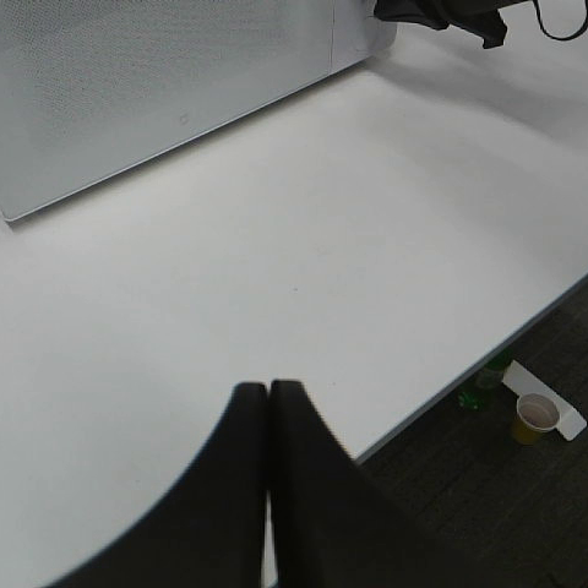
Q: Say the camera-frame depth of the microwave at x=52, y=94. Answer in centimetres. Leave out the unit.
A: 45.8
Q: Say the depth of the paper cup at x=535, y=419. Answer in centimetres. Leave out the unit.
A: 115.3
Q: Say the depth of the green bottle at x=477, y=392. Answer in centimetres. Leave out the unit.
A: 120.6
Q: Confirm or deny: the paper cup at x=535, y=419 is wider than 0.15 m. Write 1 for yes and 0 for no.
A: 0
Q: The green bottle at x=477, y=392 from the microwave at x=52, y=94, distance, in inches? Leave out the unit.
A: 40.1
